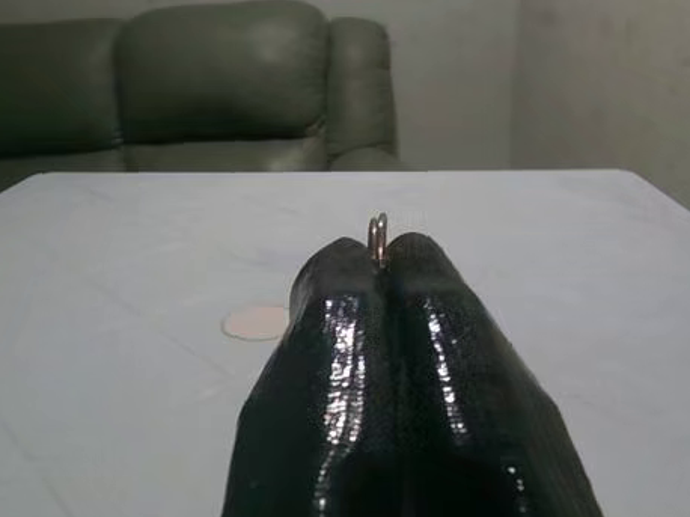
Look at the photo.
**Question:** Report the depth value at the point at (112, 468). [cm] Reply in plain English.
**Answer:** The camera is separated from the point at (112, 468) by 30.0 cm.

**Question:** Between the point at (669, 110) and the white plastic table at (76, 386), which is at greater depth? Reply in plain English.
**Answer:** Depth comparison of the point at (669, 110) and the white plastic table at (76, 386): the farther is the point at (669, 110).

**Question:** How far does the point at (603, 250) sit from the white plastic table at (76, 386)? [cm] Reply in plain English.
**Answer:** Taking depth into account, the white plastic table at (76, 386) and the point at (603, 250) are 42.3 cm apart.

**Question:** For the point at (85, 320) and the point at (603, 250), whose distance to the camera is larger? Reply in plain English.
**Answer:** Seen from the camera, of the point at (85, 320) and the point at (603, 250) the further one is the point at (603, 250).

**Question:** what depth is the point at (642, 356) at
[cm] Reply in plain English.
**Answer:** The z-distance from the camera to the point at (642, 356) is 37.9 cm.

